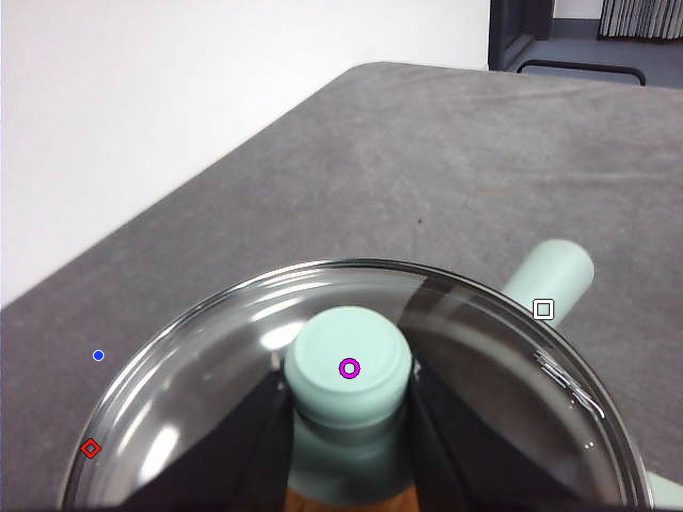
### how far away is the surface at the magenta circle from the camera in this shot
10.7 centimetres

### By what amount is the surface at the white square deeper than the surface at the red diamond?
8.0 centimetres

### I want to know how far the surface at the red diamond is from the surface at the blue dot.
27.4 centimetres

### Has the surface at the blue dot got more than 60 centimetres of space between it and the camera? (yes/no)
no

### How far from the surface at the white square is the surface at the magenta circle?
14.5 centimetres

